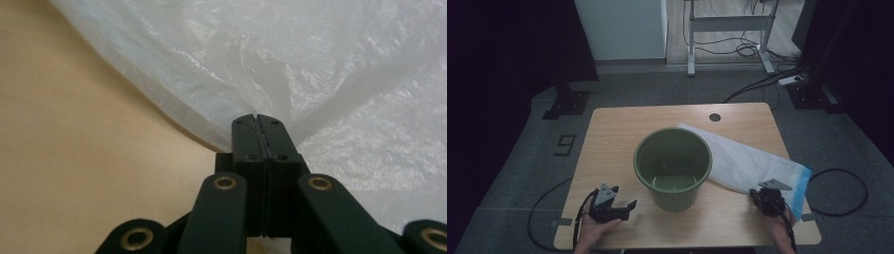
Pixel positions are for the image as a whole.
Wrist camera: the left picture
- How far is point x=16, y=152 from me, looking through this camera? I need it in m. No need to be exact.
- 0.12 m
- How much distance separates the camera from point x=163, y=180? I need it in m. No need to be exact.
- 0.11 m
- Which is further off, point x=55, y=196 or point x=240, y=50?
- Point x=240, y=50
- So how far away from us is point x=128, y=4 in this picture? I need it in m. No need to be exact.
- 0.15 m
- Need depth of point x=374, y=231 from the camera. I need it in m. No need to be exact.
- 0.05 m
